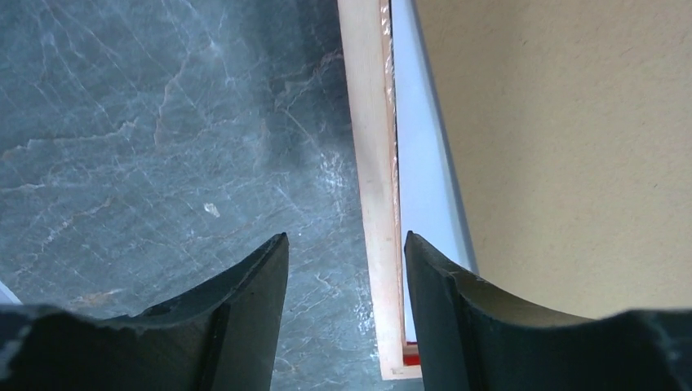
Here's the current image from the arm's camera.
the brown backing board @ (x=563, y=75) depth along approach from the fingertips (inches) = 2.5
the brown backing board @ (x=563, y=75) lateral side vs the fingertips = right
